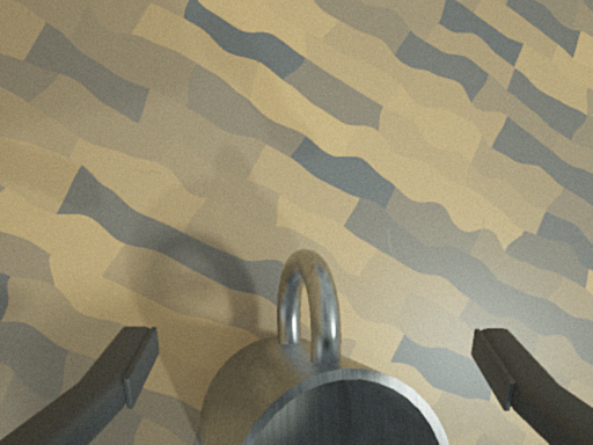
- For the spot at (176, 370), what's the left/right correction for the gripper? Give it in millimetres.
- left: 56 millimetres
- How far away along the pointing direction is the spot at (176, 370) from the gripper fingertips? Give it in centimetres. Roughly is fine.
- 4 centimetres
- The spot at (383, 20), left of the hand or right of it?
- right
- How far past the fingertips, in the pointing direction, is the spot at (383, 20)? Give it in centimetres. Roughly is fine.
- 14 centimetres
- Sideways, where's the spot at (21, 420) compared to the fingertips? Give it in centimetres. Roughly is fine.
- left: 11 centimetres
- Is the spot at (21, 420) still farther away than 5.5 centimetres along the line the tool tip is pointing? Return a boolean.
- false
